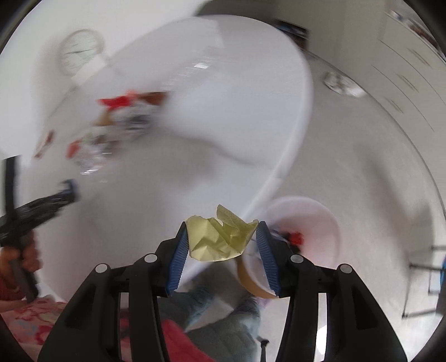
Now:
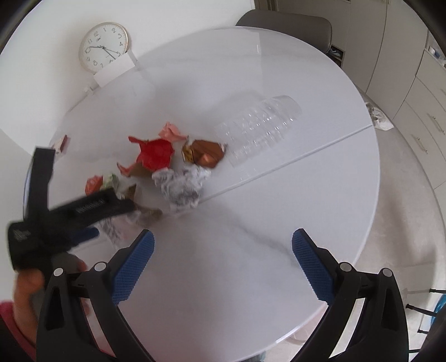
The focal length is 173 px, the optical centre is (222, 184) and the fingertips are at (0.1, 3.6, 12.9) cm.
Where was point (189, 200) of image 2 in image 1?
[140, 124]
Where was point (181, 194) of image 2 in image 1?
[133, 120]
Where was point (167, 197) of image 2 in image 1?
[124, 125]
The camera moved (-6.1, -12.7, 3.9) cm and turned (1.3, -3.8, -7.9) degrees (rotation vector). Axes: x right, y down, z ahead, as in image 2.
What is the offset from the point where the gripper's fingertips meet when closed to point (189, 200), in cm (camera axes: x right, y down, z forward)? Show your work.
Match in image 1: (140, 124)
Lens distortion: too large to triangulate
Depth by eye ~ 21.9 cm
Right of the camera = (x - centre x) * depth / focal length = (189 - 222) * 21.9 / 173 = -4.2 cm
Down from the camera = (y - centre y) * depth / focal length = (200 - 184) * 21.9 / 173 = 2.0 cm
From the fingertips = (right, down, depth) - fingertips = (-4.2, 2.0, 21.9) - (0.1, 3.6, 12.9) = (-4.3, -1.6, 9.0) cm
Between the fingers? no
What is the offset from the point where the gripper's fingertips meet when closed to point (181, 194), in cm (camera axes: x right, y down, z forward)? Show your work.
Match in image 1: (133, 120)
Lens distortion: too large to triangulate
Depth by eye ~ 20.9 cm
Right of the camera ~ -5.1 cm
Down from the camera ~ 1.3 cm
From the fingertips = (right, down, depth) - fingertips = (-5.1, 1.3, 20.9) - (0.1, 3.6, 12.9) = (-5.2, -2.3, 8.0) cm
Between the fingers? no
